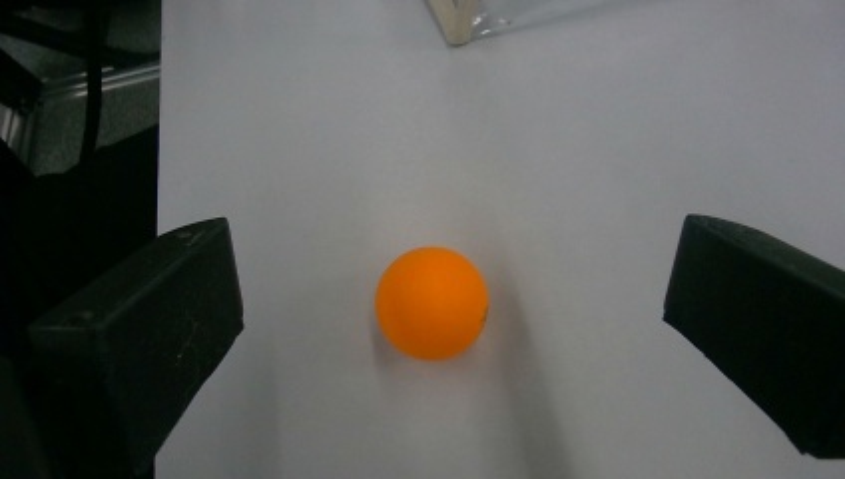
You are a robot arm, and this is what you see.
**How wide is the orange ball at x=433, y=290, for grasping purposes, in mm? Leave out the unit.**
38

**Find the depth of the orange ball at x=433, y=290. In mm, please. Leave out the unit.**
142

